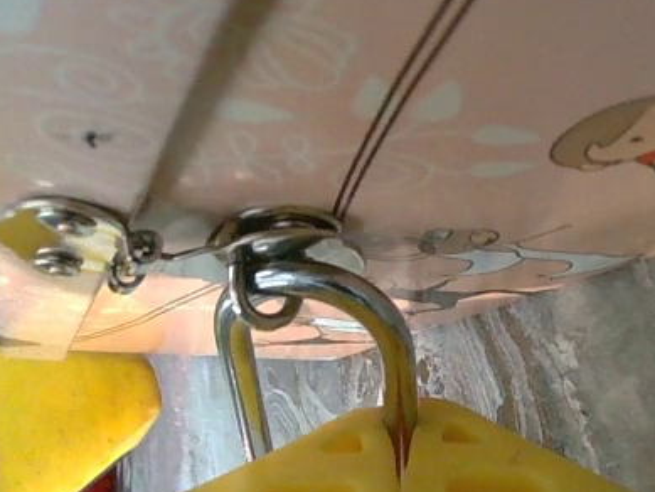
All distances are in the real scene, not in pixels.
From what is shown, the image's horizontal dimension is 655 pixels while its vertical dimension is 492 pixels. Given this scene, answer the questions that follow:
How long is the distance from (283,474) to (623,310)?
55mm

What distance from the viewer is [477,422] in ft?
0.278

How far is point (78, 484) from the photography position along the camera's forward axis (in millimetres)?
195

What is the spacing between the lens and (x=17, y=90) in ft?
0.177

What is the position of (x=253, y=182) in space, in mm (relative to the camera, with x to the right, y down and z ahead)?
(-8, -7, 70)

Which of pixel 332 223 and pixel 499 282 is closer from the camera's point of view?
pixel 332 223

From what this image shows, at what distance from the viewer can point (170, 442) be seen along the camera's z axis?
400 millimetres

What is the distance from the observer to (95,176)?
0.068 m

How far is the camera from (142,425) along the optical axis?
0.192m

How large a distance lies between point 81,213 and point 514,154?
0.047m

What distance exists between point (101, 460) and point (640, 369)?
15.3 cm

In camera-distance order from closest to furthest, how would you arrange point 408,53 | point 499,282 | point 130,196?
point 408,53 < point 130,196 < point 499,282

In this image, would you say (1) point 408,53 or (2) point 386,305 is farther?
(2) point 386,305

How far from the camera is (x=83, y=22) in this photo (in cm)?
4.6

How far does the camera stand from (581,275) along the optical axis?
101mm

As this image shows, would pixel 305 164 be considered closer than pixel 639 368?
Yes

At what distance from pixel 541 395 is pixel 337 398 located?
0.087 metres

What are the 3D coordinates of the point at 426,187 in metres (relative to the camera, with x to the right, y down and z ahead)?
(0.011, -0.006, 0.071)

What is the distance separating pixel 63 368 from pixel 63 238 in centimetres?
12.7

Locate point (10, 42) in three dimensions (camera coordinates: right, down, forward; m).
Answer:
(-0.023, -0.015, 0.048)

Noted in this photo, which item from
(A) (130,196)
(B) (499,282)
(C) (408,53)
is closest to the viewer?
(C) (408,53)

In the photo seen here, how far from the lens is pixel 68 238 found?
0.080 metres

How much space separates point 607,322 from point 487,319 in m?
0.031
